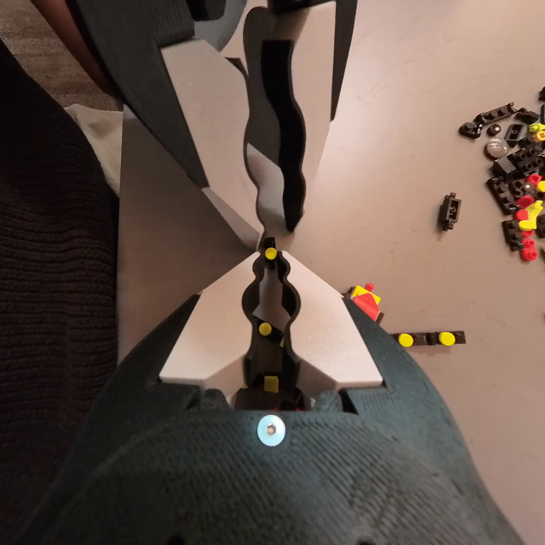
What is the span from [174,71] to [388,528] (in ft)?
0.368

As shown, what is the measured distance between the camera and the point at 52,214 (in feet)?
0.455

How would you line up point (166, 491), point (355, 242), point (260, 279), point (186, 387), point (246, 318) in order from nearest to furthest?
point (166, 491)
point (186, 387)
point (246, 318)
point (260, 279)
point (355, 242)

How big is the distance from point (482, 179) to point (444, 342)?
12.3 cm

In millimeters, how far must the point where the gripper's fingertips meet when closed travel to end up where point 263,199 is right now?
40

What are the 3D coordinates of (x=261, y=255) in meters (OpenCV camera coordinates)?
(-0.006, -0.009, 0.124)

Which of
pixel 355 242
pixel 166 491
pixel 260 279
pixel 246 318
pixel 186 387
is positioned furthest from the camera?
pixel 355 242

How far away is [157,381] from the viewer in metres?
0.064

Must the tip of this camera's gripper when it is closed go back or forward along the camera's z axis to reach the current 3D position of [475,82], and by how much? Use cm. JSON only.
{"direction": "forward", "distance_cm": 2.2}

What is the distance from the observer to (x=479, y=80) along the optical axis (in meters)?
0.175

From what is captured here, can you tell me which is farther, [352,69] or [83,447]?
[352,69]

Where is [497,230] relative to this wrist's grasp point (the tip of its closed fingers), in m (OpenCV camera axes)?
(0.160, -0.016, 0.010)

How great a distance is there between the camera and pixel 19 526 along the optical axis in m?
0.121

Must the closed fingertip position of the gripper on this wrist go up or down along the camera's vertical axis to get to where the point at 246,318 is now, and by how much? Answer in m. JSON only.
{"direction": "down", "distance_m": 0.031}

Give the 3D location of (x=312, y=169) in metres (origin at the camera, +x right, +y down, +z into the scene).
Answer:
(0.021, -0.054, 0.120)

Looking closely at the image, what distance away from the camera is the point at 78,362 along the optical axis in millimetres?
133

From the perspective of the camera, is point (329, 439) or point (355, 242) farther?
point (355, 242)

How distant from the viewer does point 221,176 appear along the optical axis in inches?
3.59

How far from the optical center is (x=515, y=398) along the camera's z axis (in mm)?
151

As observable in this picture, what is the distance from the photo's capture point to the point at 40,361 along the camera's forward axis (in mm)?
125

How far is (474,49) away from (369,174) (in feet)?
0.437

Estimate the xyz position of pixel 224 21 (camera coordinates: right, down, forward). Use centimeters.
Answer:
(-2.0, -10.4, 9.4)

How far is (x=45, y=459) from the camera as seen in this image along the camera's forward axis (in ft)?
0.414

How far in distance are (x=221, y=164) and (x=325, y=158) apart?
0.106 metres

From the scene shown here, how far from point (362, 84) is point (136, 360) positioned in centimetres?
22.6

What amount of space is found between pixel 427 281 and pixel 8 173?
0.878 ft

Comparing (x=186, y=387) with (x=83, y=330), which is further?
(x=83, y=330)
